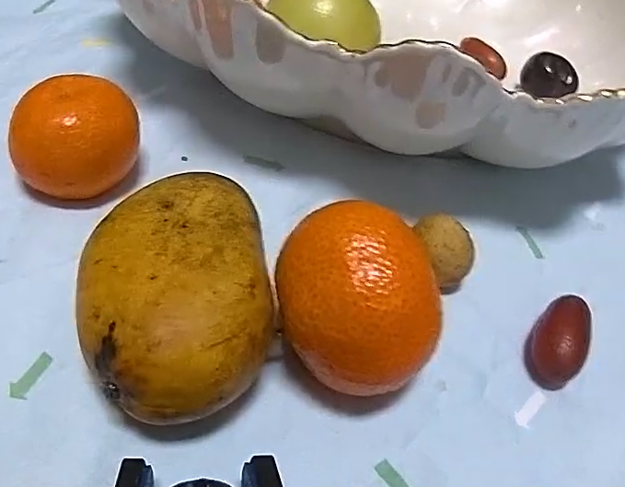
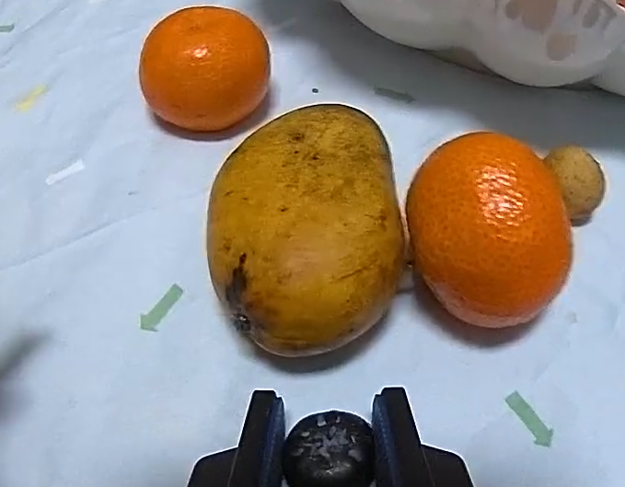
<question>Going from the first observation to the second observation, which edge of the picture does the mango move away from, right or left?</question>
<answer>left</answer>
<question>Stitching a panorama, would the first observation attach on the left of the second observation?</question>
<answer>no</answer>
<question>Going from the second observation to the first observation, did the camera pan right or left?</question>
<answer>right</answer>
